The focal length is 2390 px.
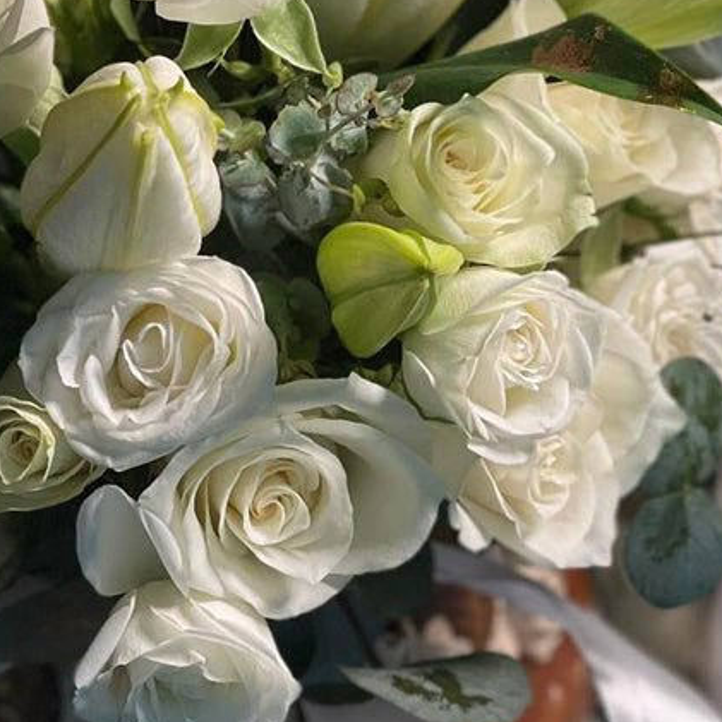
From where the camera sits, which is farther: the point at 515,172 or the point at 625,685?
the point at 625,685

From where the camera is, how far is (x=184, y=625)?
568mm

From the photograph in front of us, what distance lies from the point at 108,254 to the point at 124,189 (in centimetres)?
2

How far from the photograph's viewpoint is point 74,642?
0.65 metres

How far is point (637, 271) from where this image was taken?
0.66 meters

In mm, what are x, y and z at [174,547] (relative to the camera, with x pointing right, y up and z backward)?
(-44, -44, -561)

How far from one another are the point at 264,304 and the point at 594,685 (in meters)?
0.22

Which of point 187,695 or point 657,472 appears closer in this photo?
point 187,695

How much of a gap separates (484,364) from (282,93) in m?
0.09

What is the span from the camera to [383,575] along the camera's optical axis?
0.66 meters

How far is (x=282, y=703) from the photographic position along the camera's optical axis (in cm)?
58

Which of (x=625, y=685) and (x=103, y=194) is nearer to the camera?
(x=103, y=194)

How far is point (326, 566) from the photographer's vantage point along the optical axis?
1.88ft

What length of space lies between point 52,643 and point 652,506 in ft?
0.57

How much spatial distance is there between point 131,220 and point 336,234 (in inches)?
2.0

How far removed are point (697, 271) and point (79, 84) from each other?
0.59ft

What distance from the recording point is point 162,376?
21.7 inches

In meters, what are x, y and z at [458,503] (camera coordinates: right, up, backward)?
(0.03, -0.04, -0.63)

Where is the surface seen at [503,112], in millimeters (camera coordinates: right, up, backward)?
(34, 59, -573)

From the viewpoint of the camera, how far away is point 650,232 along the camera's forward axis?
693mm

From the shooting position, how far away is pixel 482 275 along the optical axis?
57 centimetres
